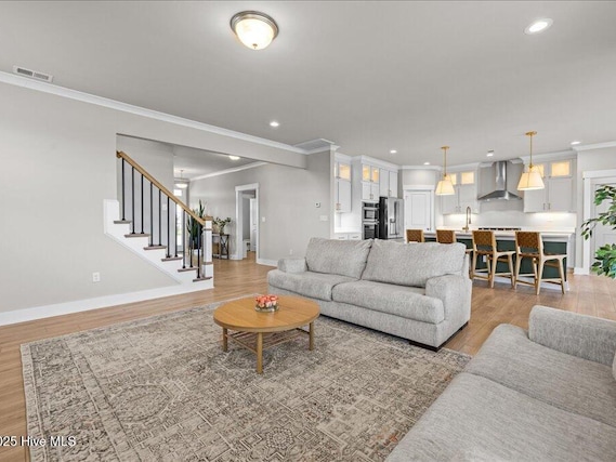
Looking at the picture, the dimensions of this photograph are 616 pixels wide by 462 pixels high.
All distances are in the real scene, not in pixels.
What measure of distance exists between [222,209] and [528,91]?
7923 mm

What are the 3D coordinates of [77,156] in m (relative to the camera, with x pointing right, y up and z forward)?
(-2.80, 0.91, 3.82)

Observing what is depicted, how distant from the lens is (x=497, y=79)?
3220mm

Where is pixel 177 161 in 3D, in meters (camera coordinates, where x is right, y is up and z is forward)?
(-3.32, 1.77, 7.90)

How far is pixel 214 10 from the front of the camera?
7.49 feet

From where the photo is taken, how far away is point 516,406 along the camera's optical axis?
3.51 feet

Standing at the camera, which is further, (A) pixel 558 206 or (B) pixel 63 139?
(A) pixel 558 206

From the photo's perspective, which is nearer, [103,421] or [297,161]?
[103,421]

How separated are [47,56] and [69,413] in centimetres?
318

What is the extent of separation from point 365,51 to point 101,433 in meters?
3.36

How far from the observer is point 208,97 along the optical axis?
3.90m

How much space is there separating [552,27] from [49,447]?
4.30 m

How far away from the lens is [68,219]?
376 cm

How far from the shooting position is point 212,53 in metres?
2.88

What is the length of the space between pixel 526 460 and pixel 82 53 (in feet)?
13.5

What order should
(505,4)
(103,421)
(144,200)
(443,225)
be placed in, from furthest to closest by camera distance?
(443,225), (144,200), (505,4), (103,421)

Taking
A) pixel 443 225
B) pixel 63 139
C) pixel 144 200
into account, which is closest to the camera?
pixel 63 139

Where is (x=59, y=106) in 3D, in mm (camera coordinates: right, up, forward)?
(-2923, 1469, 3708)

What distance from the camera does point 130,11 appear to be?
2320 mm

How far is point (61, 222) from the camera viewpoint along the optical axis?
371 cm

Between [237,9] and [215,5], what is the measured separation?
15cm

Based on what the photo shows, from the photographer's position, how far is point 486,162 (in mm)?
7621

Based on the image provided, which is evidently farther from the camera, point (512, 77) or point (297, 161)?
point (297, 161)
